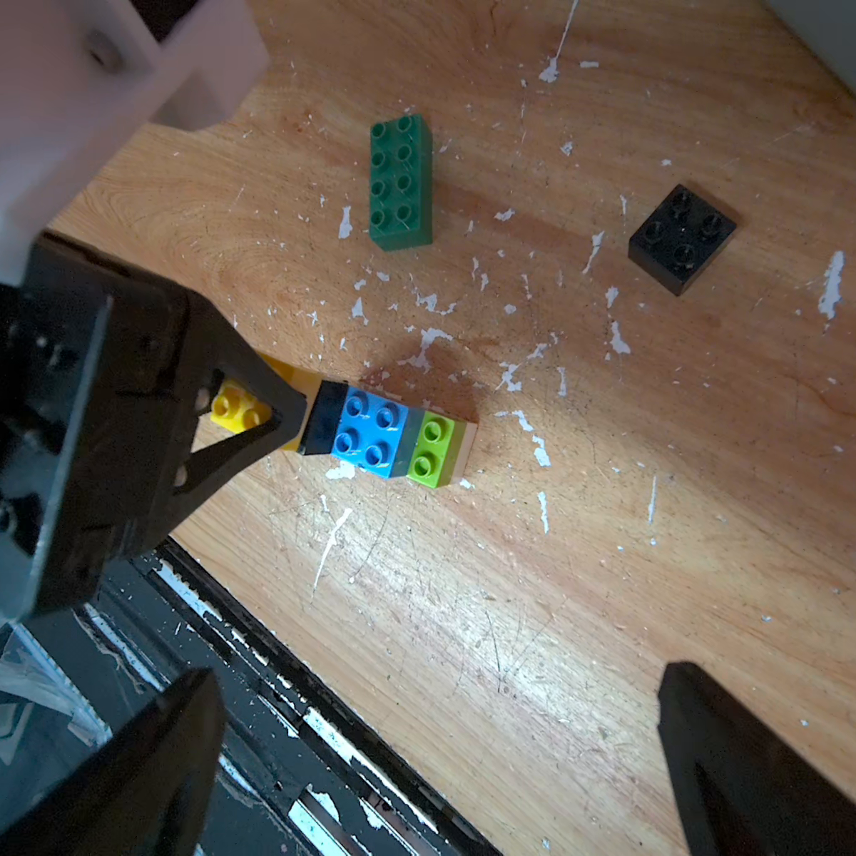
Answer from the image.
### Is the long dark green brick seen at column 400, row 180 more than 0.7in wide, edge to edge? Answer yes or no.
Yes

### Need the closer of the square black brick seen at column 682, row 237 and the long dark green brick seen at column 400, row 180 to the camera.
The square black brick

